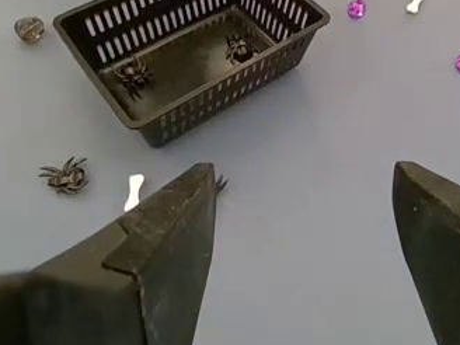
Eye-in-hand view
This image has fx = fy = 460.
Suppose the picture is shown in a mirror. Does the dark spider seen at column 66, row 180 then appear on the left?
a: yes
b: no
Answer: b: no
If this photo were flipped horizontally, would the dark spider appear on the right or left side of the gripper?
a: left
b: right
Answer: b: right
